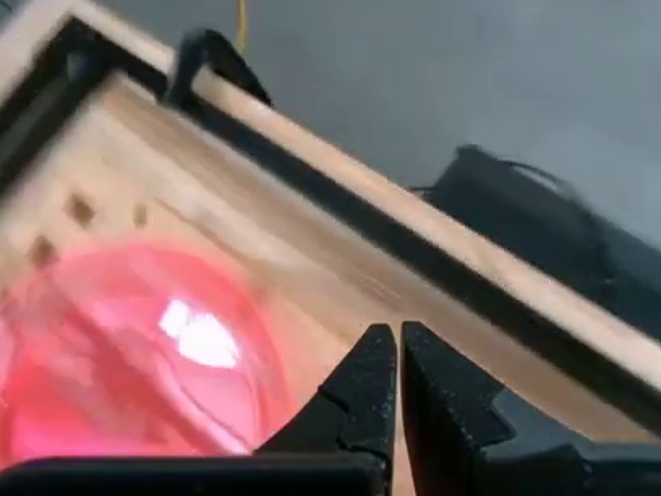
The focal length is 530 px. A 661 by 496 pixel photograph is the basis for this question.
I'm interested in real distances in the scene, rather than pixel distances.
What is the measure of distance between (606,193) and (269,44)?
1050 mm

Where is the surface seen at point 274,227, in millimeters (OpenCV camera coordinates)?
(-42, -15, 405)

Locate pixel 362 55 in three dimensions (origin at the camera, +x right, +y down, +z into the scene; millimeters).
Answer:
(91, -543, 1488)

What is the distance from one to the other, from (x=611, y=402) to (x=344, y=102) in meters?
1.26

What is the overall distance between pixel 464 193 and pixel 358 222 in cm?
38.3

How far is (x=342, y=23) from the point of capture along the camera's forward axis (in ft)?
5.09

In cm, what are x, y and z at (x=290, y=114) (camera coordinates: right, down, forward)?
(-11.0, -37.6, 148.9)

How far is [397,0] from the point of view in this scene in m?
1.52

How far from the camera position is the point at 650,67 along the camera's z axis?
122.6cm

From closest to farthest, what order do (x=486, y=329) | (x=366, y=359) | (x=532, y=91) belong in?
(x=366, y=359) → (x=486, y=329) → (x=532, y=91)

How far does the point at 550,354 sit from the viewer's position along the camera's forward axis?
0.31 metres

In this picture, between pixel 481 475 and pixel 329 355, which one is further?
pixel 329 355

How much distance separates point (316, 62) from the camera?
152.7 cm

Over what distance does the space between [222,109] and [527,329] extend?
0.974 feet

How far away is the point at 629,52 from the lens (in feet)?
4.12

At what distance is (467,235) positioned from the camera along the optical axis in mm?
340

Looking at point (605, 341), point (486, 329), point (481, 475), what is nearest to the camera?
point (481, 475)

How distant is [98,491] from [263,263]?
0.36m

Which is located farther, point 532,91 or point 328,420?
point 532,91

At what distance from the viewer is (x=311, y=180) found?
401mm

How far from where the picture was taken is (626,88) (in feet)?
4.03

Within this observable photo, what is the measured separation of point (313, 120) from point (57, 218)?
1.05m

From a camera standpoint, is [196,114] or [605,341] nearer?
[605,341]
